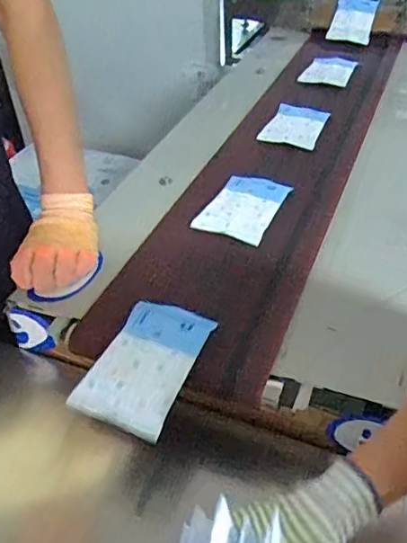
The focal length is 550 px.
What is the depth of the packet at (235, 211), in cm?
69.9
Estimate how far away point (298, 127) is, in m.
0.869
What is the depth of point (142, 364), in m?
0.494
